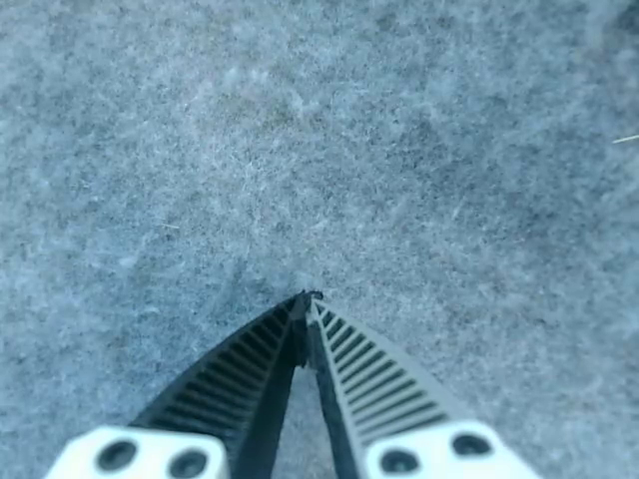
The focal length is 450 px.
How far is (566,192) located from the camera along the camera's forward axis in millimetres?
127

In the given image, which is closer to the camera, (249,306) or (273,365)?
(273,365)

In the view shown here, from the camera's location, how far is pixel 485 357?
126mm

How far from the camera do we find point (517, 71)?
13.1 centimetres

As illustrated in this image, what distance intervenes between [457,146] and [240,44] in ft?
0.250

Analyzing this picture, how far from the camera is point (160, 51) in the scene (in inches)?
5.91

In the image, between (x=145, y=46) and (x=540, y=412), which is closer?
(x=540, y=412)

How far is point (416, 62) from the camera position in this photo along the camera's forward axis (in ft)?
0.447

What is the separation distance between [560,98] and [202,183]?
109mm

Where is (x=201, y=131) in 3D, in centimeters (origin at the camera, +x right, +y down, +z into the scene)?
(-3.8, -3.5, 14.6)

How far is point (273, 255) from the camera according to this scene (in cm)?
13.9

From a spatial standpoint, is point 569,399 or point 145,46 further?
point 145,46

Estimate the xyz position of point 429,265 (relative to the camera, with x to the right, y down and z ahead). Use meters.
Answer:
(0.032, 0.008, 0.131)

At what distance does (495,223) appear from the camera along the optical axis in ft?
0.423

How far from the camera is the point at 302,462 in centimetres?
13.3

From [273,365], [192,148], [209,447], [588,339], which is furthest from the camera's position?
[192,148]

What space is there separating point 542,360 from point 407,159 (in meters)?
0.068

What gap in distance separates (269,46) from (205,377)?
0.339 ft

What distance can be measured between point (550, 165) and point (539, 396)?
6.4cm

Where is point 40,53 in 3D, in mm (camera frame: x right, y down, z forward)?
(-97, -65, 158)

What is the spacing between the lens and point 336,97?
139 millimetres

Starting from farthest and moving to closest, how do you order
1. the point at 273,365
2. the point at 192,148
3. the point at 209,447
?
the point at 192,148, the point at 273,365, the point at 209,447
